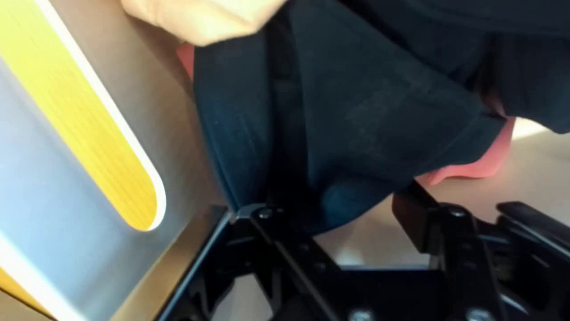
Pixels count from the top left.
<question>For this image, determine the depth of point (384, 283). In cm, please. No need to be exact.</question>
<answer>It's roughly 9 cm from the lens.</answer>
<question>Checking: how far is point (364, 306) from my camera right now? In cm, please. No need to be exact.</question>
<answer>Maybe 7 cm.</answer>
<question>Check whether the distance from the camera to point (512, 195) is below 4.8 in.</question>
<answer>No.</answer>
